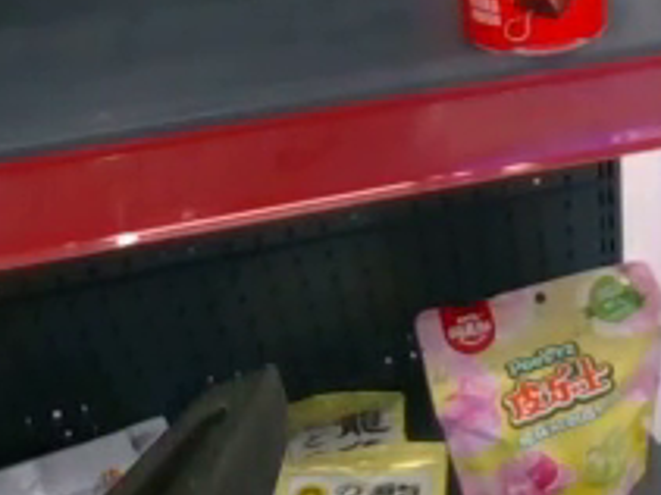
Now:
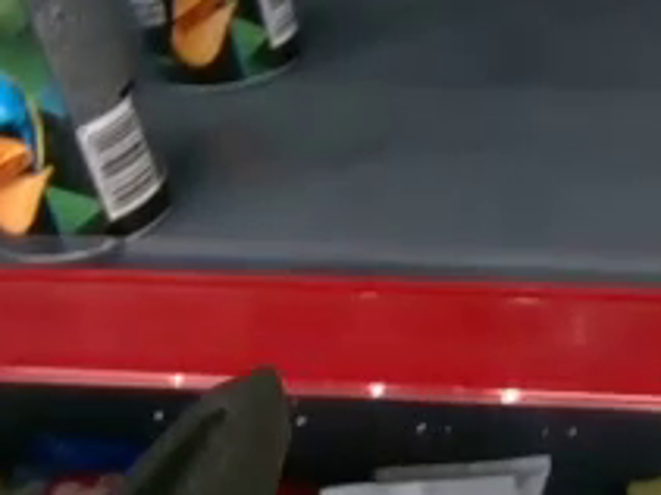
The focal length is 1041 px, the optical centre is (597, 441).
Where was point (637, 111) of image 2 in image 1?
[78, 32]
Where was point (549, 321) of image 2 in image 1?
[13, 188]
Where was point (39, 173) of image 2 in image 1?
out of view
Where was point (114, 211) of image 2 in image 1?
out of view
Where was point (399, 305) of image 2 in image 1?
out of view
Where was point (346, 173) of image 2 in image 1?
out of view
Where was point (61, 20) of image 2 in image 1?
out of view
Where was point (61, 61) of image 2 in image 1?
out of view
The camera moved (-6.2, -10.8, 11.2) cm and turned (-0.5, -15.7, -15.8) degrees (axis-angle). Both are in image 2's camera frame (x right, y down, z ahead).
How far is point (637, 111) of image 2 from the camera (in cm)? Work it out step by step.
In image 1: (78, 32)
Lens distortion: small
Corrected for the turn = (78, 32) rotated by (0.5, 15.7, 15.8) degrees = (512, -27)
Disparity in y = -27 - 111 = -138 px
Pixels from centre = -27 - 441 = -468 px
Depth = (focal length · move down - pixels from centre · move ahead) / disparity = (1041 · (-10.8) - (-468) · 11.2) / (-138) = (-11242.8 - (-5241.6)) / (-138) = -6001.2 / (-138) = 43.5 cm
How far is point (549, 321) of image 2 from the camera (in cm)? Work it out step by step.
In image 1: (13, 188)
Lens distortion: small
Corrected for the turn = (13, 188) rotated by (0.5, 15.7, 15.8) degrees = (421, 104)
Disparity in y = 104 - 321 = -217 px
Pixels from centre = 104 - 441 = -337 px
Depth = (focal length · move down - pixels from centre · move ahead) / disparity = (1041 · (-10.8) - (-337) · 11.2) / (-217) = (-11242.8 - (-3774.4)) / (-217) = -7468.4 / (-217) = 34.4 cm
